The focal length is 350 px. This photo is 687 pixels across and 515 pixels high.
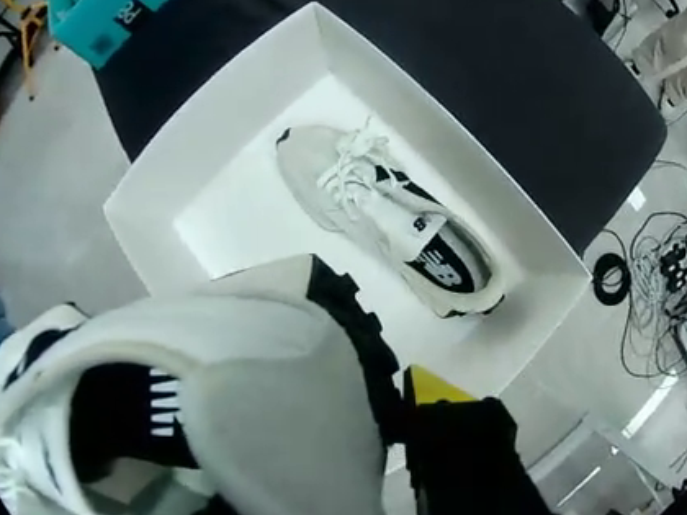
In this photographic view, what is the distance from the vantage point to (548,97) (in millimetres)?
379

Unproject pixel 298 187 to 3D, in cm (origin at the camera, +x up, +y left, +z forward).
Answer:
(7.5, 4.9, 36.5)

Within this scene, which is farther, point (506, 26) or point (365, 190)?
point (506, 26)

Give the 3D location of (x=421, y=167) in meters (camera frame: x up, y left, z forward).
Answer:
(0.109, -0.093, 0.399)

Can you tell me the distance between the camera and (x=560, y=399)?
42.50 inches

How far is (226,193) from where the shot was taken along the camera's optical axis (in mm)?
427

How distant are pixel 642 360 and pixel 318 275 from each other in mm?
1616

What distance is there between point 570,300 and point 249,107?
0.39 meters

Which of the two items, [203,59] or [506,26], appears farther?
[203,59]

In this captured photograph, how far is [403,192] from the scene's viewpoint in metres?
0.32

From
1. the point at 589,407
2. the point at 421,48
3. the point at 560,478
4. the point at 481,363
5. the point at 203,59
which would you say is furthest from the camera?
the point at 589,407

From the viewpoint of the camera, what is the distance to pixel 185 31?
1.486 ft

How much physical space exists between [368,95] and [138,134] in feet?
1.22

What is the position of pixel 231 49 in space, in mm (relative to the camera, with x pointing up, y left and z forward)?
(313, 179, 439)

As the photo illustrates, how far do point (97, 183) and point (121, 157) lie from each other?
19.3cm

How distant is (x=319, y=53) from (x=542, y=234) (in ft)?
1.05

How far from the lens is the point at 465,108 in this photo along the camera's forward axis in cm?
39.5

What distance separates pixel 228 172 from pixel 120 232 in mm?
174

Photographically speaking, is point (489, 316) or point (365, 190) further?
point (489, 316)

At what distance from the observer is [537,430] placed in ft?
3.58

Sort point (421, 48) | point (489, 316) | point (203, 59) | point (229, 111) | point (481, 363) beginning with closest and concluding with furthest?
1. point (481, 363)
2. point (229, 111)
3. point (489, 316)
4. point (421, 48)
5. point (203, 59)

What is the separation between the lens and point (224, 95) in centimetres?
31.6

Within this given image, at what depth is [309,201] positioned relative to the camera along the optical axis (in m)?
0.37
